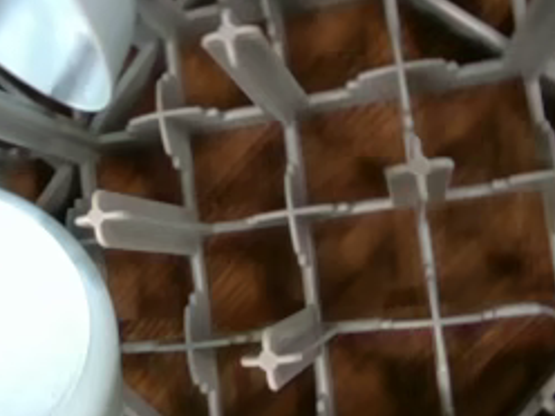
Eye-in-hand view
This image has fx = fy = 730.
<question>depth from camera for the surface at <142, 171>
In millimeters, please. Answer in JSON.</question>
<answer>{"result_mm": 262}</answer>
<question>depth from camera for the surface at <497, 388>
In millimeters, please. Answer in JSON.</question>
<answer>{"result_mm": 236}</answer>
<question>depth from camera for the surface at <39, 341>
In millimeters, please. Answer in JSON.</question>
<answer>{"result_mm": 175}</answer>
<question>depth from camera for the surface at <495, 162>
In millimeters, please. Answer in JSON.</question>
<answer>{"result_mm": 244}</answer>
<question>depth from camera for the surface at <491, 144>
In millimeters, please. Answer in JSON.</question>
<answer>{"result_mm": 245}</answer>
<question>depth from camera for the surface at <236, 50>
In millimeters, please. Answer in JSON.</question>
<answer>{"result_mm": 166}</answer>
